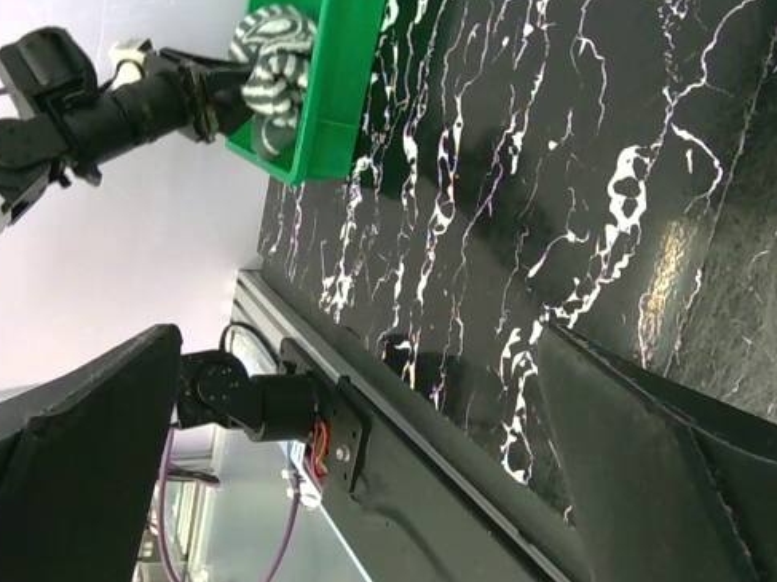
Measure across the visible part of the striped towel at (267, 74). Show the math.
Physical size ≈ 15.5 cm
Edges: (255, 150), (278, 5)
Apparent size = √((278 − 255)² + (150 − 5)²) = 147 px
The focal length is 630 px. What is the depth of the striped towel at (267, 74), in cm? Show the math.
Depth = focal length × physical size / apparent size = 630 × 15.5 / 147 = 66.4 cm
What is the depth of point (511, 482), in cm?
38.1
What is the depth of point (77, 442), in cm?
9.5
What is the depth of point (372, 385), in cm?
54.1
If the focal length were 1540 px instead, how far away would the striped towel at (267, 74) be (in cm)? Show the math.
Depth = focal length × physical size / apparent size = 1540 × 15.5 / 147 = 162.4 cm
